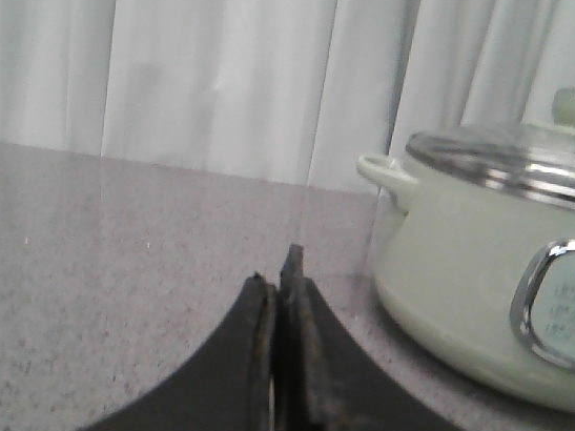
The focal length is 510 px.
Work out which of point (x=67, y=304) and the pot located at (x=505, y=284) is closer to the camera. Answer: the pot located at (x=505, y=284)
depth of point (x=572, y=372) Answer: 30.3 centimetres
Checking: how far is the pot located at (x=505, y=284) from point (x=189, y=291)? Answer: 23.4 centimetres
If you measured from the camera, would point (x=156, y=165) or point (x=517, y=317) be closer? Answer: point (x=517, y=317)
Would you say point (x=202, y=170) or point (x=189, y=291) is farther from the camera? Answer: point (x=202, y=170)
